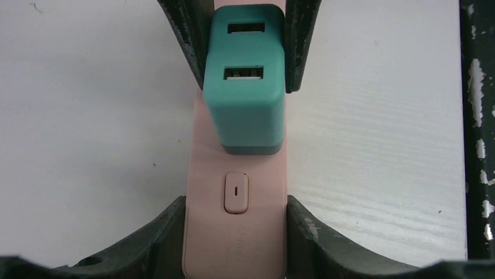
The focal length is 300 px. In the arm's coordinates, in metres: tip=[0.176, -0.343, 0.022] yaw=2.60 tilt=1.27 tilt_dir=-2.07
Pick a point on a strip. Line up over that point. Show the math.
Strip: pixel (236, 260)
Where the gripper would land: (237, 201)
Gap right in the picture: about 0.003 m
Gap up in the picture: about -0.030 m
Picture right, in the arm's axes = (cos(yaw), sin(yaw)) = (cos(2.60), sin(2.60)) = (-0.857, 0.516)
Picture up, in the arm's axes = (-sin(yaw), cos(yaw)) = (-0.516, -0.857)
Move = gap right * picture right + gap up * picture up = 0.003 * (-0.857, 0.516) + (-0.030) * (-0.516, -0.857) = (0.013, 0.027) m
Goal = tip + move = (0.176, -0.343) + (0.013, 0.027) = (0.189, -0.316) m
Length of the move = sqrt(0.013^2 + 0.027^2) = 0.030 m
Lined up before the move (within 0.02 m)? 0.030 >= 0.02, so no
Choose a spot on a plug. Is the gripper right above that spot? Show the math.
Plug: pixel (244, 88)
Where the gripper would land: (237, 201)
Gap right in the picture: about 0.011 m
Gap up in the picture: about 0.017 m
Picture right, in the arm's axes = (cos(yaw), sin(yaw)) = (cos(2.60), sin(2.60)) = (-0.857, 0.516)
Picture up, in the arm's axes = (-sin(yaw), cos(yaw)) = (-0.516, -0.857)
Move = gap right * picture right + gap up * picture up = 0.011 * (-0.857, 0.516) + 0.017 * (-0.516, -0.857) = (-0.018, -0.009) m
Goal = tip + move = (0.176, -0.343) + (-0.018, -0.009) = (0.158, -0.352) m
Length of the move = sqrt((-0.018)^2 + (-0.009)^2) = 0.02012 m
Lined up (within 0.02 m)? 0.02012 >= 0.02, so no
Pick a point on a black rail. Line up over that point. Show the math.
Black rail: pixel (493, 136)
Where the gripper would land: (237, 201)
Gap right in the picture: about 0.143 m
Gap up in the picture: about 0.037 m
Picture right, in the arm's axes = (cos(yaw), sin(yaw)) = (cos(2.60), sin(2.60)) = (-0.857, 0.516)
Picture up, in the arm's axes = (-sin(yaw), cos(yaw)) = (-0.516, -0.857)
Move = gap right * picture right + gap up * picture up = 0.143 * (-0.857, 0.516) + 0.037 * (-0.516, -0.857) = (-0.142, 0.042) m
Goal = tip + move = (0.176, -0.343) + (-0.142, 0.042) = (0.034, -0.301) m
Length of the move = sqrt((-0.142)^2 + 0.042^2) = 0.148 m
Lined up before the move (within 0.02 m)? 0.148 >= 0.02, so no
